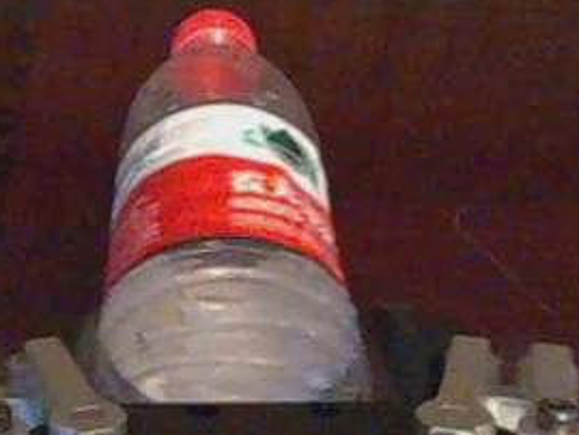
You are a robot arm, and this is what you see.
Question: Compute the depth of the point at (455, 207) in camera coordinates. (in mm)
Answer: Around 328 mm

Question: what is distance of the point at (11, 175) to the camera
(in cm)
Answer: Around 30.4 cm

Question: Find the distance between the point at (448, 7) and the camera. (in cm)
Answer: Around 44.7 cm

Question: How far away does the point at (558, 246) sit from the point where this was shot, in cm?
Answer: Around 31.9 cm

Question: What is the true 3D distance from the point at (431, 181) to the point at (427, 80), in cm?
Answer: Around 7.2 cm

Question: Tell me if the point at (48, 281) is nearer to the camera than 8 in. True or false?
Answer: False

